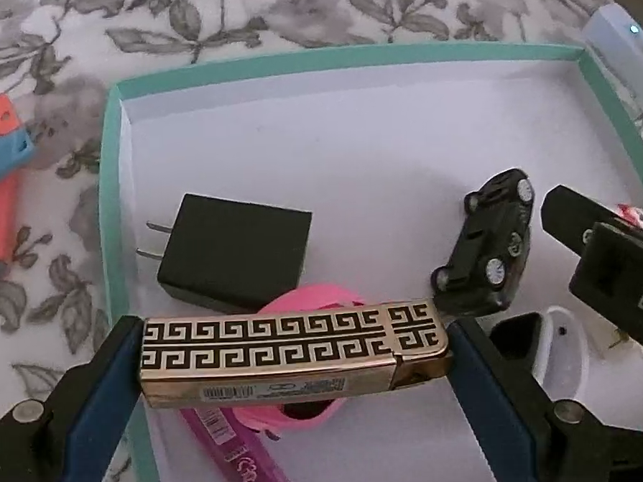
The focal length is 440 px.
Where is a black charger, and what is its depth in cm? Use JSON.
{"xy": [236, 262], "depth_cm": 15.6}
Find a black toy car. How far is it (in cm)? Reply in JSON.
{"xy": [487, 251], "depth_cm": 16.1}
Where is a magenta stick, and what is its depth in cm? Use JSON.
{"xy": [246, 467], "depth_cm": 14.0}
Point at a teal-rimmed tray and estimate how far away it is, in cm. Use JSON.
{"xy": [113, 215], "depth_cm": 16.8}
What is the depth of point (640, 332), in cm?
7.9
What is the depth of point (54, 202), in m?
0.192
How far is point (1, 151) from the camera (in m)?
0.161
